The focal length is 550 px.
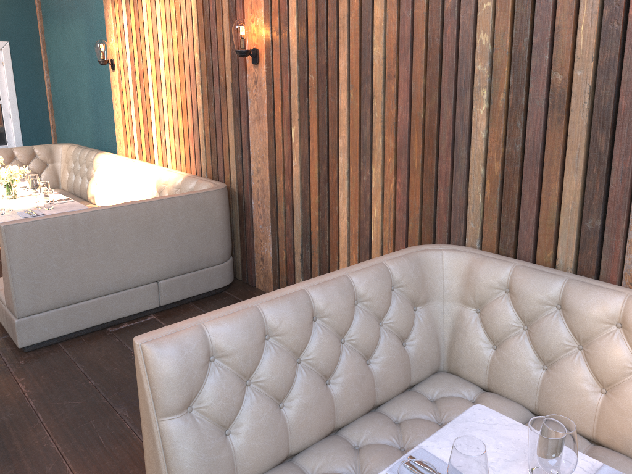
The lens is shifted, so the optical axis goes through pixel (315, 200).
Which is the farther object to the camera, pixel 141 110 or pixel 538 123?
pixel 141 110

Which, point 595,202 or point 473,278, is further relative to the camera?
point 473,278

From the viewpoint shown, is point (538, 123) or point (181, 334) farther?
point (538, 123)

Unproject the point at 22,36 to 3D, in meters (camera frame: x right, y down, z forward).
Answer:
(-4.19, -2.33, 7.79)

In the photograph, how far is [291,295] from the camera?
2183mm

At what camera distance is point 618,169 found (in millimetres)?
2228

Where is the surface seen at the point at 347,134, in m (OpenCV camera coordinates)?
(0.20, -0.41, 3.40)

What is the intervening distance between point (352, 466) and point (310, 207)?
2024 mm

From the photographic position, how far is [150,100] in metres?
5.44

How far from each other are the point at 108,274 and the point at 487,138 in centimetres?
263

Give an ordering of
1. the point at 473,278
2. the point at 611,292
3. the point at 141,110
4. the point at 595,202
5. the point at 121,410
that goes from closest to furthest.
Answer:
the point at 611,292, the point at 595,202, the point at 473,278, the point at 121,410, the point at 141,110

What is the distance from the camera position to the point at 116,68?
236 inches

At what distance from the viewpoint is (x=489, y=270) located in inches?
100.0

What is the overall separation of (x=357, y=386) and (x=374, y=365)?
0.51 feet

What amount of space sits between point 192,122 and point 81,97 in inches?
121

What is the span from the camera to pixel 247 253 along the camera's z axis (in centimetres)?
451

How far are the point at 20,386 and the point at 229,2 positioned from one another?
295cm

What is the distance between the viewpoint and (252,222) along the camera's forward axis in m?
4.40

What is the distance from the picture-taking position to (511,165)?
2.58m

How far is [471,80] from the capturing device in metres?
2.69

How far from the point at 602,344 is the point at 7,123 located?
8.16 m

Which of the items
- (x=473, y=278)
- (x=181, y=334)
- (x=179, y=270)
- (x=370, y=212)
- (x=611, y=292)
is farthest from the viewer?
(x=179, y=270)

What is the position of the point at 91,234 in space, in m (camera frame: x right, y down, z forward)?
(-1.49, 0.23, 3.63)
